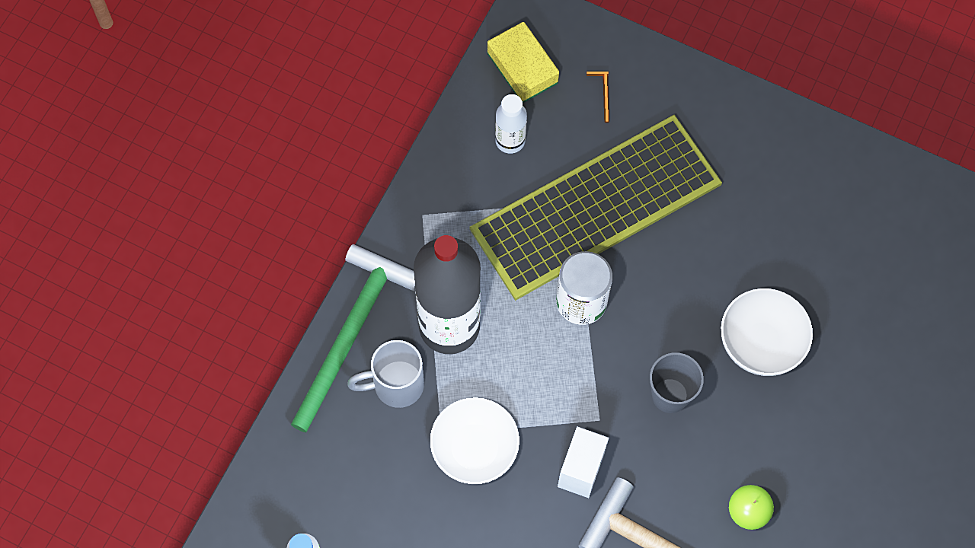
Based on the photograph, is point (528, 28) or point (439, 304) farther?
point (528, 28)

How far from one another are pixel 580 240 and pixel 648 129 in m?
0.210

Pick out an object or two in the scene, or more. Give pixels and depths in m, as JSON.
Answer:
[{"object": "cup", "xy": [675, 381], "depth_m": 2.425}, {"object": "mug", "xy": [394, 374], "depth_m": 2.426}]

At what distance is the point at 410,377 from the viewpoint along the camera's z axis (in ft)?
7.956

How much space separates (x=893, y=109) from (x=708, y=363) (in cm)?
125.4

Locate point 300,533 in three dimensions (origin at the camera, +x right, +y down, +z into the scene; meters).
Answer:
(-0.258, 0.357, 2.349)

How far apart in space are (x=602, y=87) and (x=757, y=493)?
67.2 cm

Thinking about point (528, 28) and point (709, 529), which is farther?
point (528, 28)

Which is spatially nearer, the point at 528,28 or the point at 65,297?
the point at 528,28

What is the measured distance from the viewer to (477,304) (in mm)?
2326

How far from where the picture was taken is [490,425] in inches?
94.37

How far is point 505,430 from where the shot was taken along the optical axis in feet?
7.828

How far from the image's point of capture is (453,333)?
2356mm

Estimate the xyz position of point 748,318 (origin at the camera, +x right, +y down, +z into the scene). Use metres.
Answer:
(0.376, 0.064, 2.458)

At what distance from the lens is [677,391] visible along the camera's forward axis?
2.420 meters

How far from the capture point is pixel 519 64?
256.4 centimetres

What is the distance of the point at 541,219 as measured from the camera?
98.45 inches

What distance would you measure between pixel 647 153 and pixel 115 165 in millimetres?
1330
